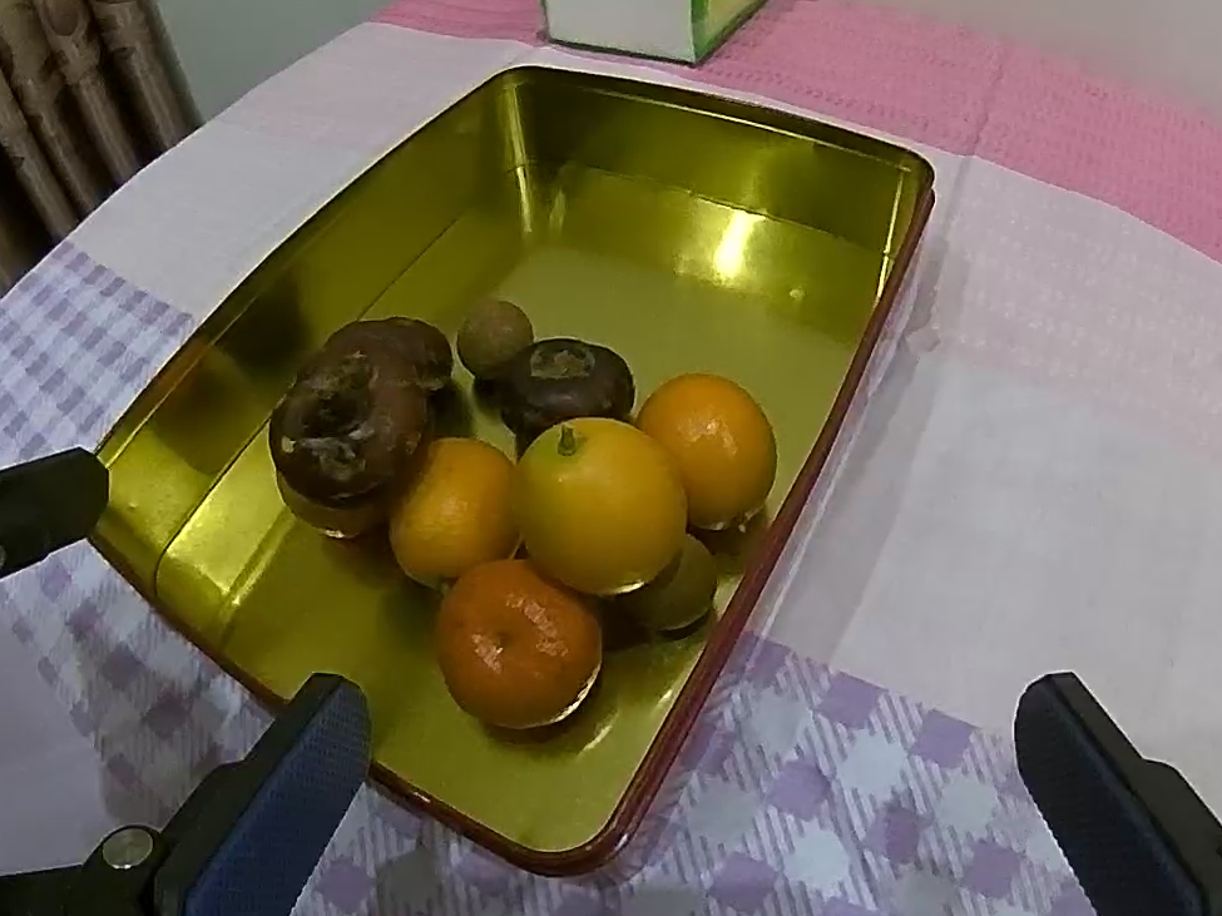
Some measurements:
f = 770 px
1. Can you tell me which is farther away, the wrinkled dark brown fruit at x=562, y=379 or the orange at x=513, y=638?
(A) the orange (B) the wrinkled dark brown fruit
B
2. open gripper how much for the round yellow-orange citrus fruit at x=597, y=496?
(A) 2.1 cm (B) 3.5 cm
B
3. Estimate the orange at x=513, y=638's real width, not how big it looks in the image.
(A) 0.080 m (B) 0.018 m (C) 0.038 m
C
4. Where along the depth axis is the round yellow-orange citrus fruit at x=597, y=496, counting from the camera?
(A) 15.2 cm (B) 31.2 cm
A
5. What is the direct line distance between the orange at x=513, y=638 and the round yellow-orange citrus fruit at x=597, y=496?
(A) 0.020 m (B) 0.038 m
B
